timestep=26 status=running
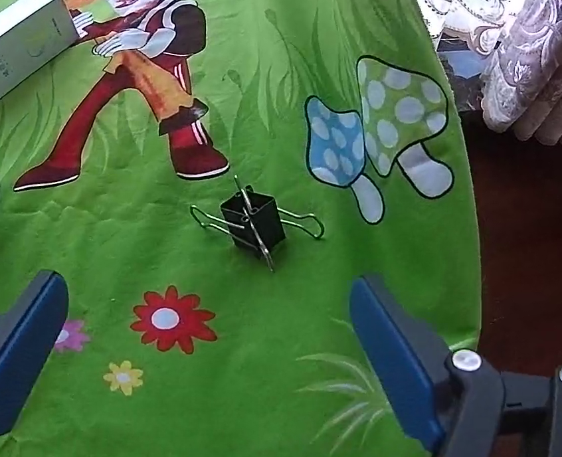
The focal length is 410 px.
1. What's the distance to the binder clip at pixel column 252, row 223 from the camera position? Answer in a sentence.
I'd say 16.2 cm.
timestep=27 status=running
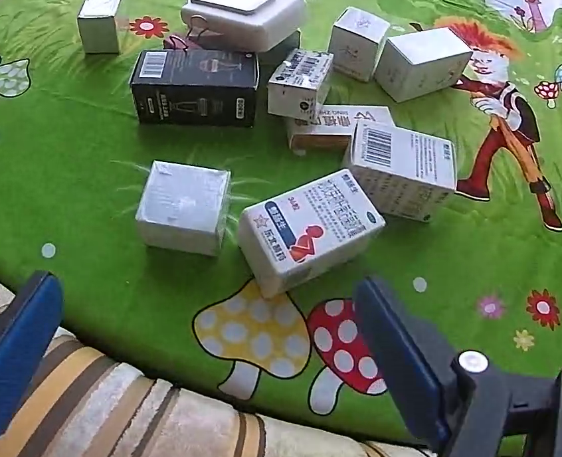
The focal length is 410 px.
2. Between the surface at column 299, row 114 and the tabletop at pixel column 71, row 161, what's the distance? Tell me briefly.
roughly 15.8 cm
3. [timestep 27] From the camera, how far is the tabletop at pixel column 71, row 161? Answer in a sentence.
I'd estimate 24.9 cm.
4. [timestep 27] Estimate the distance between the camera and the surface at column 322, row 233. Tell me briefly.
Looks like 20.7 cm.
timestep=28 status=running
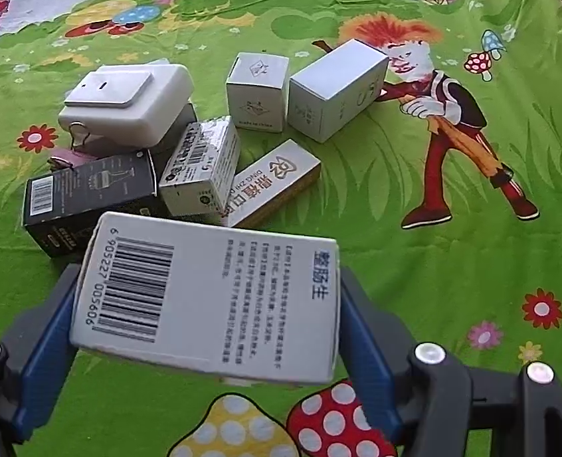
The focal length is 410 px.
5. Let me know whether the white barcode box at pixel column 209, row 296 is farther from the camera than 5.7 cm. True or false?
True.
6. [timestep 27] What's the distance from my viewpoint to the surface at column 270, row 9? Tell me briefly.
Maybe 25.9 cm.
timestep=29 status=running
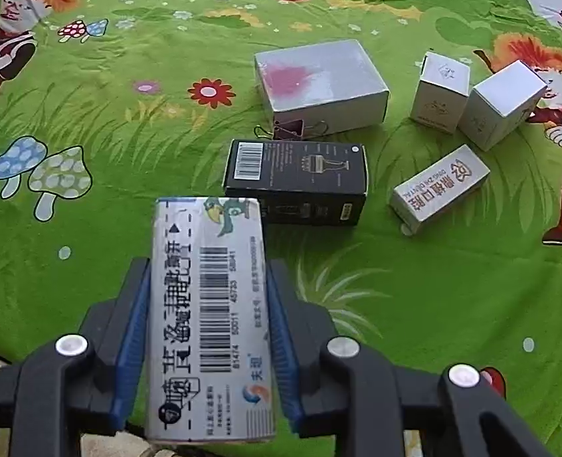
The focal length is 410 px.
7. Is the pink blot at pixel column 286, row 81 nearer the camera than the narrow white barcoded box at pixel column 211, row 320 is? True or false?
False.
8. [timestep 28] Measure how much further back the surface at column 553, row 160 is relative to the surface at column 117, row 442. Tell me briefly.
Around 9.1 cm, I think.
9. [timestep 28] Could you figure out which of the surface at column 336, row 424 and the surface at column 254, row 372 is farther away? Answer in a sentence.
The surface at column 336, row 424, it's more distant.
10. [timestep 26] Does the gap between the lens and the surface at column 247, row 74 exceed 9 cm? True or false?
True.
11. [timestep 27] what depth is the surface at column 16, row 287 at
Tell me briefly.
Maybe 20.8 cm.
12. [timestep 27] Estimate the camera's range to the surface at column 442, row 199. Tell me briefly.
Maybe 24.0 cm.
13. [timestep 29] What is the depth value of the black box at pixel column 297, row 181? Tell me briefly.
Somewhere near 23.5 cm.
